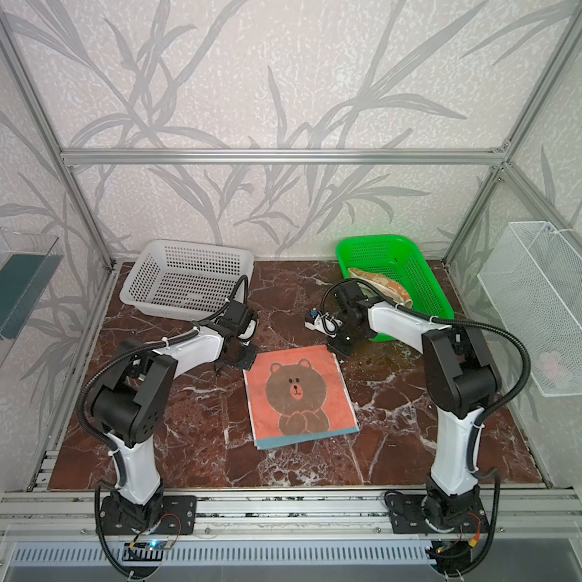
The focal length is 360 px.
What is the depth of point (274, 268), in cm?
122.1
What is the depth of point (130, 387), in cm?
52.6
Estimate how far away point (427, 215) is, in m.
1.154
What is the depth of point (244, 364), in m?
0.876
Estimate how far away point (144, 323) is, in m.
1.072
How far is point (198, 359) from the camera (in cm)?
64.3
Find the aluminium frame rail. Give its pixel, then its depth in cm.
(68, 156), 95.9 cm
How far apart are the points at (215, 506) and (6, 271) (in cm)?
67.6
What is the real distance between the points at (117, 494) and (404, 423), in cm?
65.9
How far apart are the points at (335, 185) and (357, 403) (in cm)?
62.4
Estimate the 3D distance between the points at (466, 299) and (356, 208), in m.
0.484
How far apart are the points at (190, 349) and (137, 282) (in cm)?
55.6
